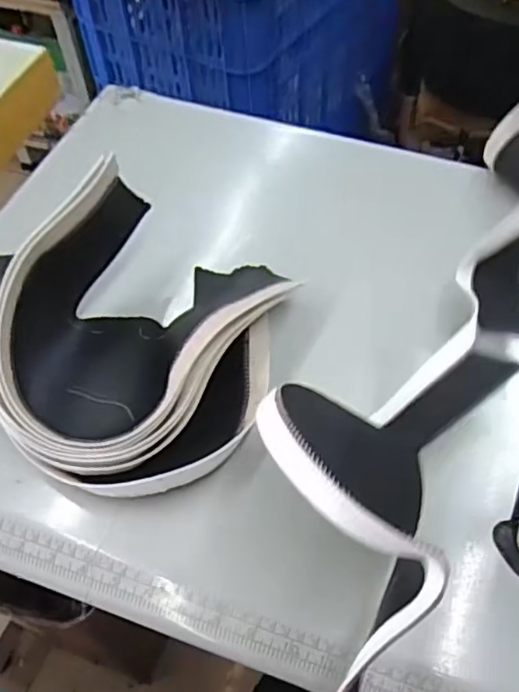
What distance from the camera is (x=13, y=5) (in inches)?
70.89

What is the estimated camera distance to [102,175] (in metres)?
0.50

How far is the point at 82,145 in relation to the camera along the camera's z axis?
0.69 meters

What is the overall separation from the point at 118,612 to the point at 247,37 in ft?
3.40

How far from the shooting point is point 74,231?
495 mm

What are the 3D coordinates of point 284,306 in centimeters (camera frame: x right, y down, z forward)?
(2.2, -2.3, 52.2)

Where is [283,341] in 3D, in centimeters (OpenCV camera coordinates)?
(2.0, 0.5, 49.5)

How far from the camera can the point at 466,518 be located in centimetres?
38.9

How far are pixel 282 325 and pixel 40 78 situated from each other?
0.41 metres

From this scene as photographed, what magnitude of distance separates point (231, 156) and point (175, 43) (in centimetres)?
61.4

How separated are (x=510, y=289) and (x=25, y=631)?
0.92 m

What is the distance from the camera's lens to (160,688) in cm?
97.7

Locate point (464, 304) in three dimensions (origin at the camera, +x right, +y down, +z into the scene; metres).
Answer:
(0.157, -0.023, 0.475)

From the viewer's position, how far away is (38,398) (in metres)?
0.43

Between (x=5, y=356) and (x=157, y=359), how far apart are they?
0.10 m

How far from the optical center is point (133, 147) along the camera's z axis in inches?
27.53

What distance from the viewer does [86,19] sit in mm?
1321
